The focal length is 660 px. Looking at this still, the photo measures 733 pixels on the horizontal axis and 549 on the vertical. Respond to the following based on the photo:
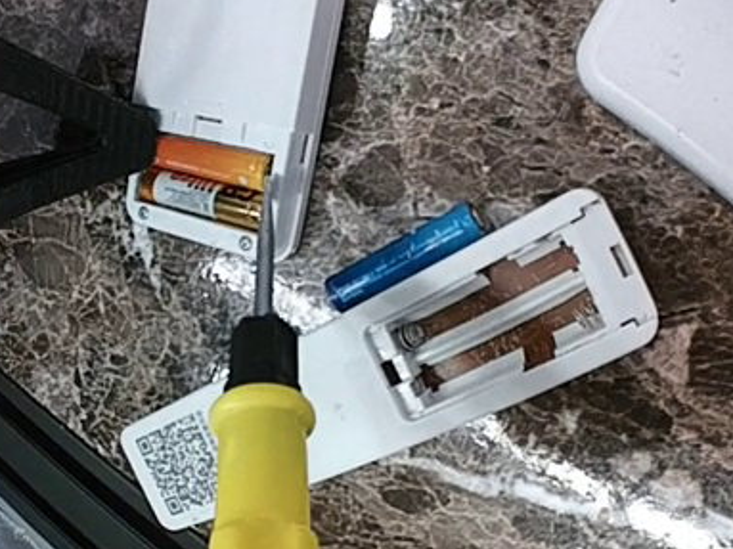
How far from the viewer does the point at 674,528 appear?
0.15 metres

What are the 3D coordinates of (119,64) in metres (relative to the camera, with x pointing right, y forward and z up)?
(-0.077, 0.193, 0.069)

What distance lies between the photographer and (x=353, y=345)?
0.495ft

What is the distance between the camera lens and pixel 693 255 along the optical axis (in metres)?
0.14

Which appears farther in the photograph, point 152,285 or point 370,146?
point 152,285

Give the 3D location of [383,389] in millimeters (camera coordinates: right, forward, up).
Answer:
(4, 149, -26)

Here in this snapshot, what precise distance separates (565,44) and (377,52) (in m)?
0.05

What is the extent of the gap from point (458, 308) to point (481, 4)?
74mm

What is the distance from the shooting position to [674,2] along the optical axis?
4.75 inches

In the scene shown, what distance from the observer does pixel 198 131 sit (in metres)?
0.17

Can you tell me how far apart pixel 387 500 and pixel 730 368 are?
3.82 inches

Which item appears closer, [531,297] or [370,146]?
[531,297]

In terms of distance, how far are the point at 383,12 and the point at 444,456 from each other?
0.12 metres

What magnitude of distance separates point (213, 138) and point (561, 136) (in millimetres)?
87

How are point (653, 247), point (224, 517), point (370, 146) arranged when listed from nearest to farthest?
point (224, 517)
point (653, 247)
point (370, 146)

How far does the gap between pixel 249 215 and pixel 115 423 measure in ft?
0.32

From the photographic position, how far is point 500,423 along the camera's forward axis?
0.16 meters

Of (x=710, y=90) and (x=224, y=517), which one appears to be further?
(x=710, y=90)

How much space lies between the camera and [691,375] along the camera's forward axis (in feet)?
0.47

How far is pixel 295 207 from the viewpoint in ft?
0.55

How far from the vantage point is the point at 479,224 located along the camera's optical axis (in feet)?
0.49

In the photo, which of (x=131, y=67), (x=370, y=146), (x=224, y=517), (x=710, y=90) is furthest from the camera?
(x=131, y=67)

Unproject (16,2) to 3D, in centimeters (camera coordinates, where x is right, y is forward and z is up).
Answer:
(-12.8, 20.9, 10.7)
